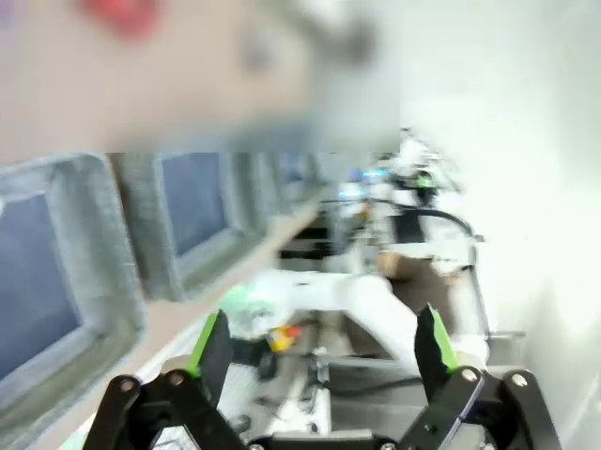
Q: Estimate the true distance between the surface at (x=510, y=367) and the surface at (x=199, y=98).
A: Roughly 169.0 in
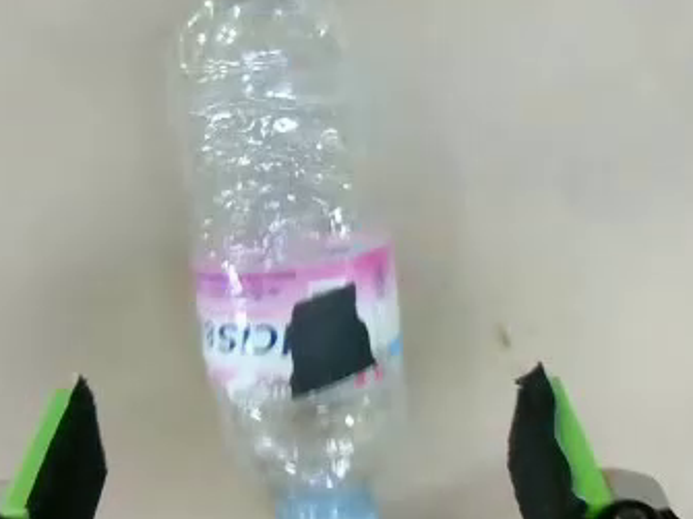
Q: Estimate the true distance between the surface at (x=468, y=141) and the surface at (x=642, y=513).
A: Roughly 6.1 in
